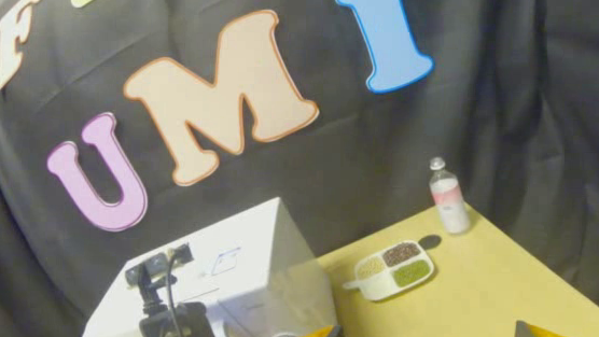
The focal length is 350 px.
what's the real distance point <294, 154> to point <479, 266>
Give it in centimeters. 46.7 cm.
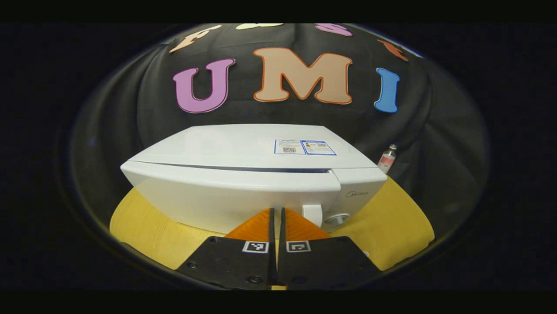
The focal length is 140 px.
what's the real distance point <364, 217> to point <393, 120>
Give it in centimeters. 47.6 cm.
